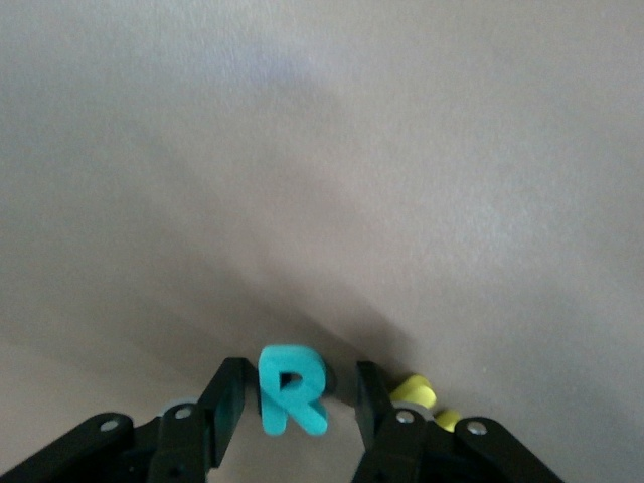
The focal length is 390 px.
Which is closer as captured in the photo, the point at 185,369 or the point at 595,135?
the point at 595,135

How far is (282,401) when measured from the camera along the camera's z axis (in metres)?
0.15

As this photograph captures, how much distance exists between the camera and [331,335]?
149 mm

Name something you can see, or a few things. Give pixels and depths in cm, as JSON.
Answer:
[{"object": "yellow letter", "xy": [413, 390], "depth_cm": 14.6}]

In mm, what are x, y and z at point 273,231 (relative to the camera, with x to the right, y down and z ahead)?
(-19, -5, 142)

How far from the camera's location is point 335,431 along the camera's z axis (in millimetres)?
157

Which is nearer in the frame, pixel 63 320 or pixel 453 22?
pixel 453 22

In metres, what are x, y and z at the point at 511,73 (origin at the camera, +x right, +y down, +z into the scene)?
(0.062, -0.057, 0.129)

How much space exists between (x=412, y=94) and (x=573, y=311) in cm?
10.0

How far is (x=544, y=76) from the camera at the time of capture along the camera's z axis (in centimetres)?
12.9

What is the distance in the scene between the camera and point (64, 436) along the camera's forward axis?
0.336 ft

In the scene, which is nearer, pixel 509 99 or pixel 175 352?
pixel 509 99

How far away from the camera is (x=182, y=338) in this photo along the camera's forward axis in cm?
15.1

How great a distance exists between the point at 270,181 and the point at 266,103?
27 mm

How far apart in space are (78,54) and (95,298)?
0.09 m

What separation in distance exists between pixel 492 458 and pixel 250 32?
14.4 cm

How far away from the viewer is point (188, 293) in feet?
0.48

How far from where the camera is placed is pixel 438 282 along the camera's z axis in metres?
0.14
